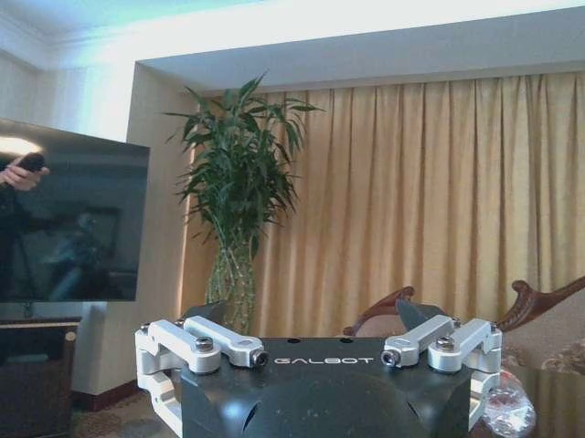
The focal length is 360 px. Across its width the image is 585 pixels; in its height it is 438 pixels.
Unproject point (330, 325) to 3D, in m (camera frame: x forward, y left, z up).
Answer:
(2.652, -0.266, -0.755)

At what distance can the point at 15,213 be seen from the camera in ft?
6.128

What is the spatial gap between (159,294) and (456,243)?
2.186 meters

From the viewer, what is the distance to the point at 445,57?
7.222 ft

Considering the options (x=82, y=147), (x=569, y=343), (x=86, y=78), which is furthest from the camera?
(x=86, y=78)

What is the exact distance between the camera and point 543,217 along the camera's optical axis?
230.5cm

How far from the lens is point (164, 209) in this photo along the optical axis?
2.735 m

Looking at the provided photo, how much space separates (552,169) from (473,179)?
48.4 centimetres

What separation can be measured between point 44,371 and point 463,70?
301.1 cm

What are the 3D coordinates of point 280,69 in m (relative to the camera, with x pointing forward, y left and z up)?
(2.466, 0.098, 1.056)

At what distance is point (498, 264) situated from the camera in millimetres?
2324

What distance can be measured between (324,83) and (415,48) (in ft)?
2.591

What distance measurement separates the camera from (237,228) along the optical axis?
215.5 centimetres

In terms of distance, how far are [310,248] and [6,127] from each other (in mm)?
1970

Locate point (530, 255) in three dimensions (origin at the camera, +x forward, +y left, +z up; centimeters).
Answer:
(227.2, -150.3, -21.0)

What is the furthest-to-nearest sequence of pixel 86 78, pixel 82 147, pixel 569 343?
pixel 86 78 → pixel 82 147 → pixel 569 343

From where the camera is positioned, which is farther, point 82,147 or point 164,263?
point 164,263

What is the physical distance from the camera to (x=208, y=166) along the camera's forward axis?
2130 mm

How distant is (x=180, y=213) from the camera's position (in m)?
2.911

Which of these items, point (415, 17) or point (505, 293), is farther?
point (505, 293)

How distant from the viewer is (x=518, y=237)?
229.4 cm

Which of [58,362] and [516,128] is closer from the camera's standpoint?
[58,362]

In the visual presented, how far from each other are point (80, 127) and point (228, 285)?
1548 millimetres
